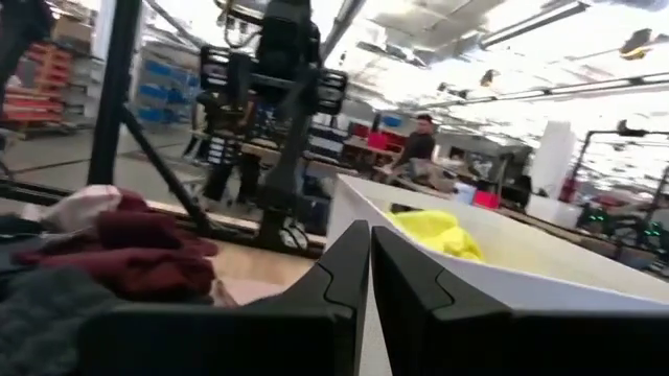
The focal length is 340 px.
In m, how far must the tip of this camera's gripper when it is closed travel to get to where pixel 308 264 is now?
0.63

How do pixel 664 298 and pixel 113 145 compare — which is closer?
pixel 664 298

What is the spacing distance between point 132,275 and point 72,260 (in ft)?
0.12

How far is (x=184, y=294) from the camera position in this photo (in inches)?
10.52

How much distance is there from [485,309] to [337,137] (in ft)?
8.21

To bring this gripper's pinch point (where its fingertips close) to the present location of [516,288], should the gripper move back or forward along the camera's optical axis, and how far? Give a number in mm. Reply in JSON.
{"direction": "forward", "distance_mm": 105}

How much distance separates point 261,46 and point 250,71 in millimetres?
34

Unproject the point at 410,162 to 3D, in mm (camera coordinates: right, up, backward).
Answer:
(778, 240, -3391)

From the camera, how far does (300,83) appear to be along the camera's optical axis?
41.6 centimetres

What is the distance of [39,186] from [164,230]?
633mm

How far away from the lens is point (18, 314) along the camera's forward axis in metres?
0.17

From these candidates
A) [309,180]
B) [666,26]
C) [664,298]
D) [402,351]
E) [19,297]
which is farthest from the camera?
[666,26]

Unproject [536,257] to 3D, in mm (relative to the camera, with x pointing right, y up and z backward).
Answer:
(303, -106, -498)

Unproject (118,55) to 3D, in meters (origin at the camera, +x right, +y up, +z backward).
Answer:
(-0.403, 0.246, -0.630)

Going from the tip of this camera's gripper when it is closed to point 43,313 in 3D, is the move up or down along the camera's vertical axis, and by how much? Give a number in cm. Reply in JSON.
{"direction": "down", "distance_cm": 4.7}

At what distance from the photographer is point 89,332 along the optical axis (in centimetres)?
3.4

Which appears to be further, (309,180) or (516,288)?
(309,180)

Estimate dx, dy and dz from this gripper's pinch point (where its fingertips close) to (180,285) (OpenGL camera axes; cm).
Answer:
(-13.1, -6.0, -15.7)

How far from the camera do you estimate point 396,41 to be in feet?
17.06

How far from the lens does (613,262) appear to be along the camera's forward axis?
1.286ft

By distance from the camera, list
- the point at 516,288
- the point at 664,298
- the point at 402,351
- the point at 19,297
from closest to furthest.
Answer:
1. the point at 402,351
2. the point at 19,297
3. the point at 516,288
4. the point at 664,298

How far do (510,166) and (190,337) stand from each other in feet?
13.44

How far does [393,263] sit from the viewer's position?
0.08m

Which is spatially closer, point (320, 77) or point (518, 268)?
point (320, 77)

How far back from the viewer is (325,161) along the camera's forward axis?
2.31m

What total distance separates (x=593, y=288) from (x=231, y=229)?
0.65m

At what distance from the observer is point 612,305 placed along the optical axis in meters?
0.23
